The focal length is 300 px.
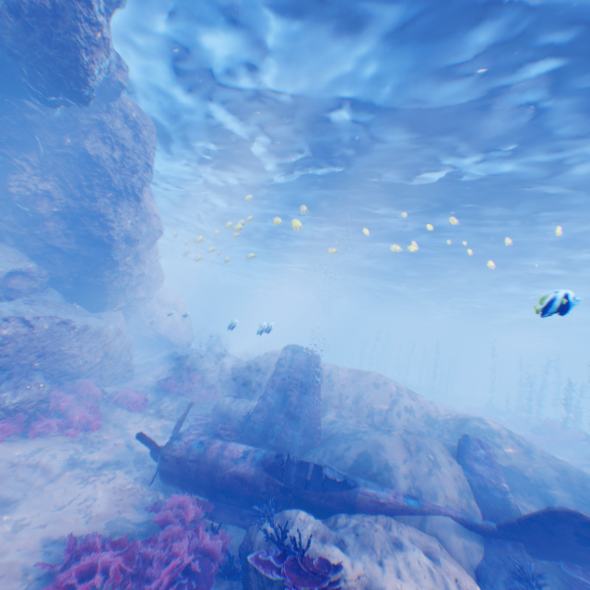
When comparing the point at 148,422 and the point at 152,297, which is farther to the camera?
the point at 152,297

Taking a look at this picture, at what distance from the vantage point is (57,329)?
11023 millimetres

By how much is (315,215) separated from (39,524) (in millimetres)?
18897

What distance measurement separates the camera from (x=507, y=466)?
9516mm

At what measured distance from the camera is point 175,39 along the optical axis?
9391mm

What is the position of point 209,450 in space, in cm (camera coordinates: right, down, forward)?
(-242, 441, 838)

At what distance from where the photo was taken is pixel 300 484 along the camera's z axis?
8016 millimetres

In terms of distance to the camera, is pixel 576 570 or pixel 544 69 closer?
pixel 576 570

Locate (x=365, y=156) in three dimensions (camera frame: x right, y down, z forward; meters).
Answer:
(3.14, -6.18, 13.13)

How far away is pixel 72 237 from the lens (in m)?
13.0

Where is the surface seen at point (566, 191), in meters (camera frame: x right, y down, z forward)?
(11.66, -4.45, 12.67)

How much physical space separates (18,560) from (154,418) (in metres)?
7.63

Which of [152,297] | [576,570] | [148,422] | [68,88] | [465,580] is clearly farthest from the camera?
[152,297]

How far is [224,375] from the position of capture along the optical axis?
55.9 feet

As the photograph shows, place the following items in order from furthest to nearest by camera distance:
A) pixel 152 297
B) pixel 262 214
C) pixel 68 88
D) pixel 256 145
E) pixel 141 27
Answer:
pixel 262 214 > pixel 152 297 > pixel 256 145 > pixel 141 27 > pixel 68 88

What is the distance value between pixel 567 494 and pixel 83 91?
690 inches

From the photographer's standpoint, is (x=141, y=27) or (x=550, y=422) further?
(x=550, y=422)

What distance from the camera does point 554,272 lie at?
21.7m

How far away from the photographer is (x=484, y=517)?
279 inches

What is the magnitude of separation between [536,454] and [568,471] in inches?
34.5

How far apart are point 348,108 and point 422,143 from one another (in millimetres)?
3350

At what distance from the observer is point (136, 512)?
7473mm

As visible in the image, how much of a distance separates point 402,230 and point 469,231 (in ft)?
13.0
